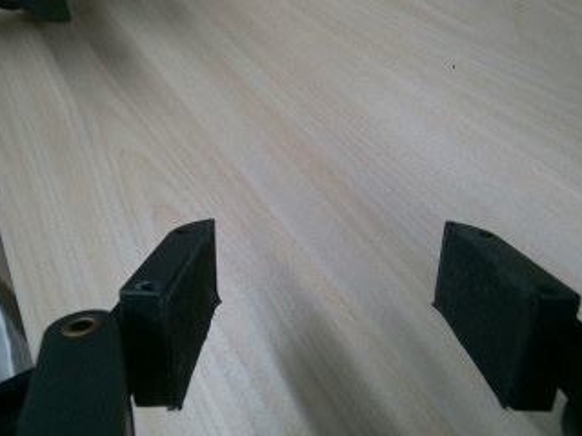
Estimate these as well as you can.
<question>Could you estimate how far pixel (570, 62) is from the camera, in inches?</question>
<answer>6.1 inches</answer>
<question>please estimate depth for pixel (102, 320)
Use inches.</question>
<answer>2.6 inches</answer>
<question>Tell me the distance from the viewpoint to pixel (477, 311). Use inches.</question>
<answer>3.1 inches</answer>
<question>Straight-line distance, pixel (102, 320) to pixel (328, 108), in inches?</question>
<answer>5.3 inches</answer>
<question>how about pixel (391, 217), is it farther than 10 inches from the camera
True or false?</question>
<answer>false</answer>
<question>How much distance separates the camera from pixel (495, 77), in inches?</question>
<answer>6.3 inches</answer>
